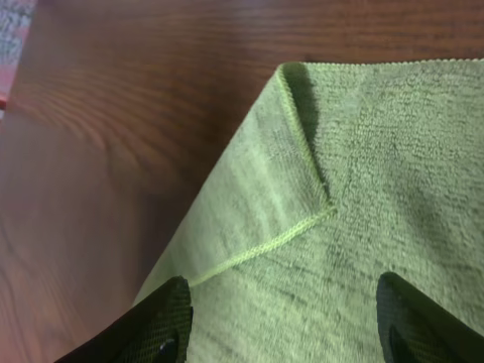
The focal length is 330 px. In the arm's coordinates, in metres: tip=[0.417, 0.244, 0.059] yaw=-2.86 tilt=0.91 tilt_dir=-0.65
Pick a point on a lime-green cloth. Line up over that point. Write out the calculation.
Lime-green cloth: pixel (413, 169)
Spot straight below the gripper: (367, 288)
Offset right in the picture ~ 0.025 m
Offset up in the picture ~ 0.050 m
Picture right, in the arm's axes = (cos(yaw), sin(yaw)) = (cos(-2.86), sin(-2.86)) = (-0.961, -0.278)
Picture up, in the arm's axes = (-sin(yaw), cos(yaw)) = (0.278, -0.961)
Move = offset right * picture right + offset up * picture up = 0.025 * (-0.961, -0.278) + 0.050 * (0.278, -0.961) = (-0.010, -0.055) m
Target = tip + move = (0.417, 0.244) + (-0.010, -0.055) = (0.407, 0.189) m
Length of the move = sqrt((-0.010)**2 + (-0.055)**2) = 0.056 m
Lined up before moving (within 0.02 m)? 0.056 >= 0.02, so no
